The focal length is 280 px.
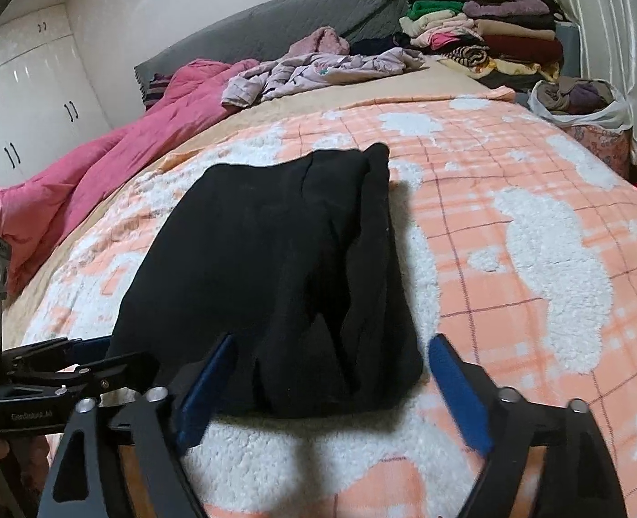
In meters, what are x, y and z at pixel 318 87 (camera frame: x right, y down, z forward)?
(-0.007, -0.550, 0.774)

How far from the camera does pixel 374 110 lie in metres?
0.47

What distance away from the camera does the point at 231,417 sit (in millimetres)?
140

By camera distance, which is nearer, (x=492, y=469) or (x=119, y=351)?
(x=492, y=469)

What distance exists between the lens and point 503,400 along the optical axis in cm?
5.9

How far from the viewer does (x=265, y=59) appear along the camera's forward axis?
1530mm

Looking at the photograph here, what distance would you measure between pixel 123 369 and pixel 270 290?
0.330 feet

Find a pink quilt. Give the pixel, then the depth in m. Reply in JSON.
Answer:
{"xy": [109, 171], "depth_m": 0.737}

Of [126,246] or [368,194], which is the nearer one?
[368,194]

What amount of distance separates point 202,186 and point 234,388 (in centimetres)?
20.2

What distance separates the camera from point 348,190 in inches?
6.94

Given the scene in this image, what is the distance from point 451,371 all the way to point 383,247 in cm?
7.6

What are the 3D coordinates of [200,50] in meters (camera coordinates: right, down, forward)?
(-0.900, -1.541, 1.493)

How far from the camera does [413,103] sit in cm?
47.3

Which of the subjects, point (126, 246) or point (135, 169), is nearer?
point (126, 246)

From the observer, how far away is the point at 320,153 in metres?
0.23

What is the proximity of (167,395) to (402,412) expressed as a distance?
105mm

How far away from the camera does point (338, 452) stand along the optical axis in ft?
0.37
